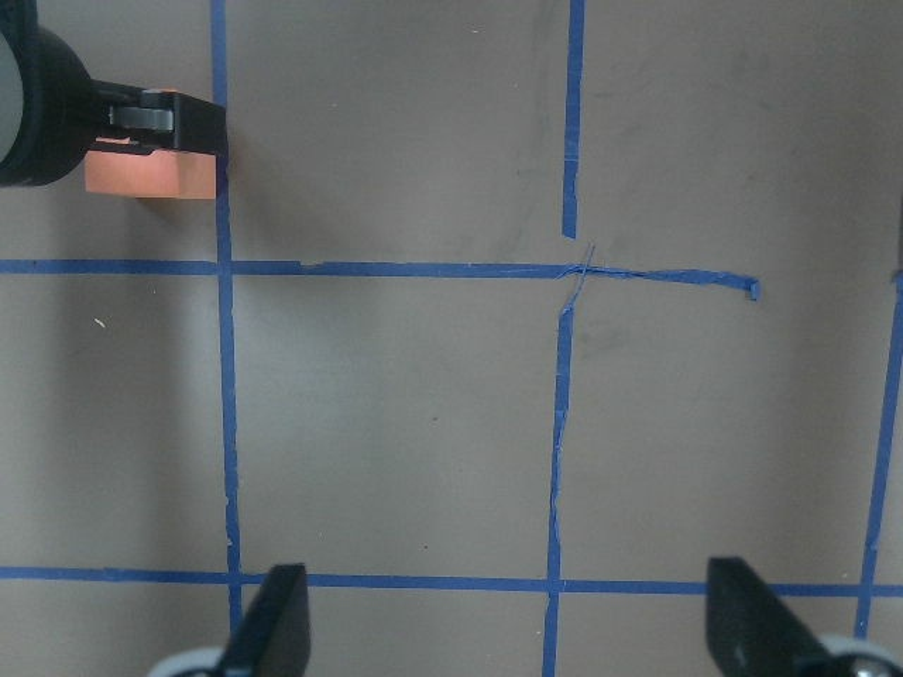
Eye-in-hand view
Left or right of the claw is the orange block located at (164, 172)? Left.
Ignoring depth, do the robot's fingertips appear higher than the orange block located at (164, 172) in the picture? No.
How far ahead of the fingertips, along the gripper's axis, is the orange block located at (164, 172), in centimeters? 27.6 cm along the approach axis.
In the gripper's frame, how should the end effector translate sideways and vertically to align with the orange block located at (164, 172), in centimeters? Move 19.9 cm left and 13.4 cm up.
